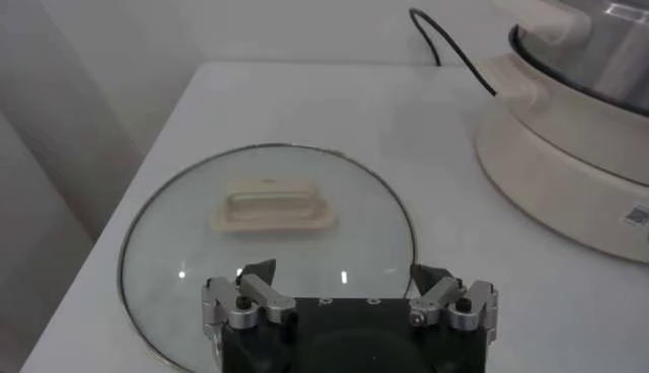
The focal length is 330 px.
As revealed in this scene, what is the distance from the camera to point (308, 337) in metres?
0.136

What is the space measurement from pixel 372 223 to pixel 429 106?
0.944 ft

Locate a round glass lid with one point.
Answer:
(268, 233)

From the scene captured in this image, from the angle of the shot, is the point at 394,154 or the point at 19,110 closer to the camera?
the point at 394,154

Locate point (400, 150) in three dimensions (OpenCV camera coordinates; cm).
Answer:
(10.2, -5.2, 46.1)

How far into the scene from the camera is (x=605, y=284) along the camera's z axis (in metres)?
0.322

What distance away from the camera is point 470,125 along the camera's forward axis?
516 millimetres

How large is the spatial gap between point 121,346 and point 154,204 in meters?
0.149

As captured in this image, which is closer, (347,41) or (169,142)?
(169,142)

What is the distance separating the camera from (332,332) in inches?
5.43

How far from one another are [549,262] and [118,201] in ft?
3.036

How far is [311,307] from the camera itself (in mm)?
155

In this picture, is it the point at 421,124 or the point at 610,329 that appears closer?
the point at 610,329

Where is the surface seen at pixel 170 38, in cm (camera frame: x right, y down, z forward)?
(-28.0, -27.0, 59.6)

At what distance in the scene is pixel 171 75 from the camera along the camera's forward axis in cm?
64.2

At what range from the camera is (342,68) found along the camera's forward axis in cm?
63.5

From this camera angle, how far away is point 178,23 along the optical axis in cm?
58.2

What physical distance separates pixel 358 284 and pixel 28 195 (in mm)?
672
